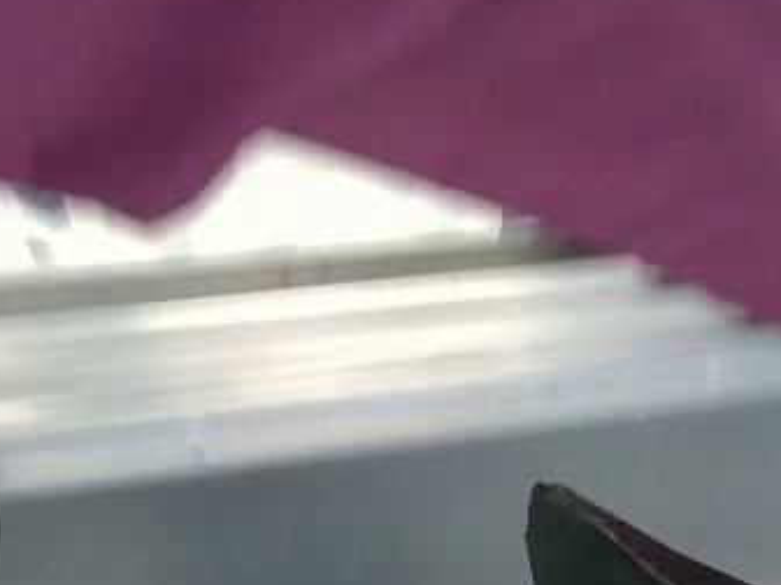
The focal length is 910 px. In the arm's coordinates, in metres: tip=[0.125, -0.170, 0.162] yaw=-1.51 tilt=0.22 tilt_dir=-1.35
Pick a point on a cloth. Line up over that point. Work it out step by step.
Cloth: pixel (712, 26)
Where the gripper would land: (156, 40)
Gap right in the picture ≈ 0.179 m
Gap up in the picture ≈ -0.013 m
Picture right, in the arm's axes = (cos(yaw), sin(yaw)) = (cos(-1.51), sin(-1.51)) = (0.061, -0.998)
Picture up, in the arm's axes = (-sin(yaw), cos(yaw)) = (0.998, 0.061)
Move = gap right × picture right + gap up × picture up = 0.179 × (0.061, -0.998) + (-0.013) × (0.998, 0.061) = (-0.002, -0.179) m
New position = tip + move = (0.125, -0.170) + (-0.002, -0.179) = (0.123, -0.349) m
Length of the move = √((-0.002)² + (-0.179)²) = 0.179 m
Lined up already (within 0.02 m)? 0.179 ≥ 0.02, so no
